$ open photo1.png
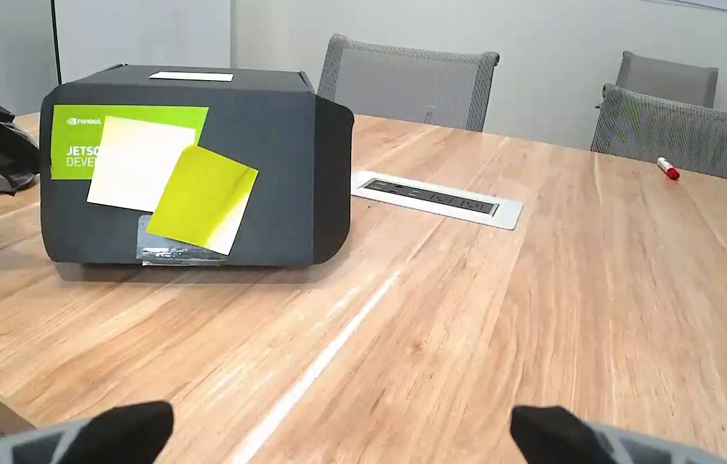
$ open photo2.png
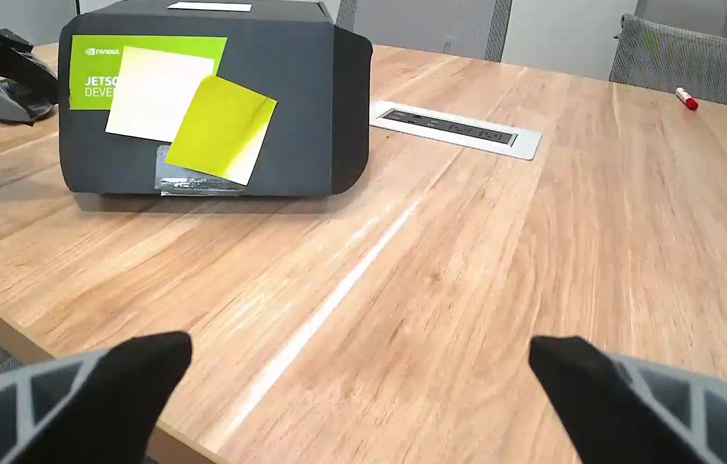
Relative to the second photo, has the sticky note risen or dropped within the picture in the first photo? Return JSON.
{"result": "dropped"}
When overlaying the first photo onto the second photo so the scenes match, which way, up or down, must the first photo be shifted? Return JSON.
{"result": "up"}
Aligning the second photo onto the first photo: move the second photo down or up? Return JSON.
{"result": "down"}
